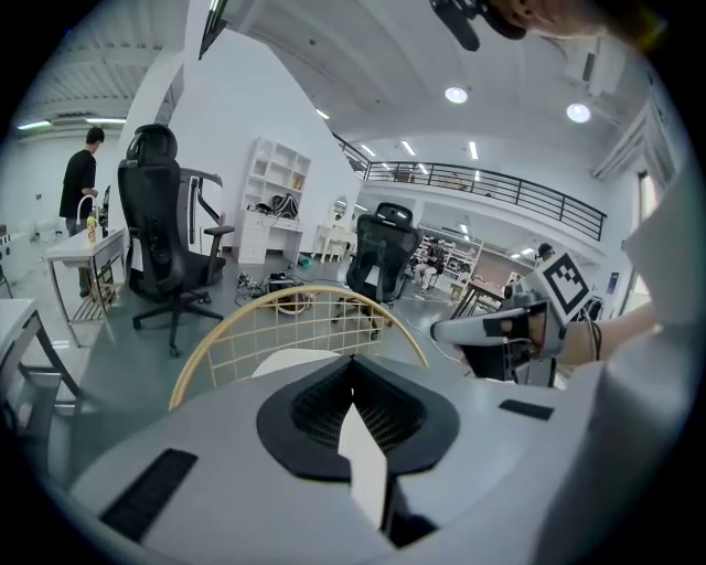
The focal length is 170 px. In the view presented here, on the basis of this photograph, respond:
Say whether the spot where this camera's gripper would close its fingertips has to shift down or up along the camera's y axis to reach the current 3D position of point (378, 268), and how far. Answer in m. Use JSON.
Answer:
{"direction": "up", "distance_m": 0.118}

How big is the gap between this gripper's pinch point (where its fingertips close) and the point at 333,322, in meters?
1.43

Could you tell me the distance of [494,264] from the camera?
6.06m

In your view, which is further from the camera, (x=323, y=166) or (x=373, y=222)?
(x=323, y=166)

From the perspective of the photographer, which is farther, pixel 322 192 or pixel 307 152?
pixel 322 192

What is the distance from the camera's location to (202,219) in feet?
3.56

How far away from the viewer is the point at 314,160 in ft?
8.85

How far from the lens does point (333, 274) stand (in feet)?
9.49

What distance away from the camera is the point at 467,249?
4.30 m

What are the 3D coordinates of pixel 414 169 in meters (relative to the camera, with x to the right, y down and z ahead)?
(2.124, -3.596, 4.780)

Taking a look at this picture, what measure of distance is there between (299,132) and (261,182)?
113.8 cm

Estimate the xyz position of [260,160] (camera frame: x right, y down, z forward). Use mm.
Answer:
(-1328, -1726, 1985)

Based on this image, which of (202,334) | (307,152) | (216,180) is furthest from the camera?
(307,152)

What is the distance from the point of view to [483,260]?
6.36 meters

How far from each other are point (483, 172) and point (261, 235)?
223.28 inches

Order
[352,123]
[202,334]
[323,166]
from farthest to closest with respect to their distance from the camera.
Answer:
1. [352,123]
2. [323,166]
3. [202,334]

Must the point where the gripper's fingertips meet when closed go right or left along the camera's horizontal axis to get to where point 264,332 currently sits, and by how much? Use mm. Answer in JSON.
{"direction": "left", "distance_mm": 636}

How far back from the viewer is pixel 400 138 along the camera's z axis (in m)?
5.25

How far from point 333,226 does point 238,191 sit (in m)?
2.11

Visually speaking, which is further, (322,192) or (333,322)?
(322,192)

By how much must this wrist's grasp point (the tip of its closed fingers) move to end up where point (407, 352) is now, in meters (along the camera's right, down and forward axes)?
(0.520, 0.649, 1.304)

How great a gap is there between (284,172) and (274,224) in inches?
38.40

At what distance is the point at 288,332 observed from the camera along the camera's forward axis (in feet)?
3.89

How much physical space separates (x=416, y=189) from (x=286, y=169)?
378.2 centimetres

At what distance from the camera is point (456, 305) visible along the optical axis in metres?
3.37

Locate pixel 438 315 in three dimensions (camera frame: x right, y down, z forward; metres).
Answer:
(1.415, 0.617, 2.455)

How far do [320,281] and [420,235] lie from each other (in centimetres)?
158.9
